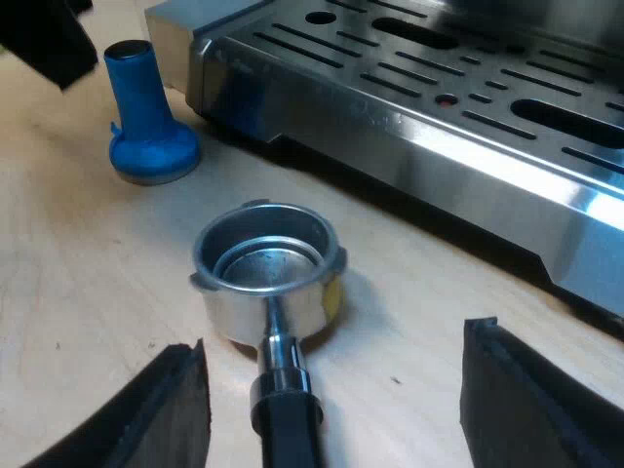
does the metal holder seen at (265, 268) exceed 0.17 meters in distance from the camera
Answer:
yep
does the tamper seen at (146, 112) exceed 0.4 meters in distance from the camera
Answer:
nope
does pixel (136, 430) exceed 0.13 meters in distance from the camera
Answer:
nope
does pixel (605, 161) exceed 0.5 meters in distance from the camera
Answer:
nope
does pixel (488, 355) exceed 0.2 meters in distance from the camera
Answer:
nope
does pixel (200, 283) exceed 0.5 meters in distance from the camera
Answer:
nope
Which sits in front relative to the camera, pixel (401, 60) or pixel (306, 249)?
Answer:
pixel (306, 249)
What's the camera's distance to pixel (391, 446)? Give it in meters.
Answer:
approximately 0.221 meters
